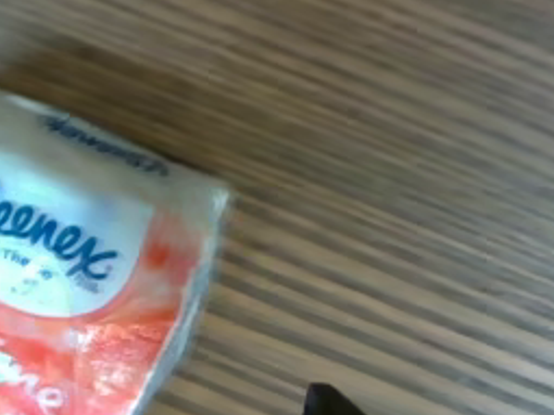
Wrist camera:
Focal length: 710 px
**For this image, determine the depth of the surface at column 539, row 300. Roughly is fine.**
14 cm

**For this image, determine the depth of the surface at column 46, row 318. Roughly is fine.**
11 cm

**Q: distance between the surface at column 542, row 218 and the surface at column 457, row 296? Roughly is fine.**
2 cm

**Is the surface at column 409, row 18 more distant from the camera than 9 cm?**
yes

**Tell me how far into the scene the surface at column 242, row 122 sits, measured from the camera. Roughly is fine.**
13 cm

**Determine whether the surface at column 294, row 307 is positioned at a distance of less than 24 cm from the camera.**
yes

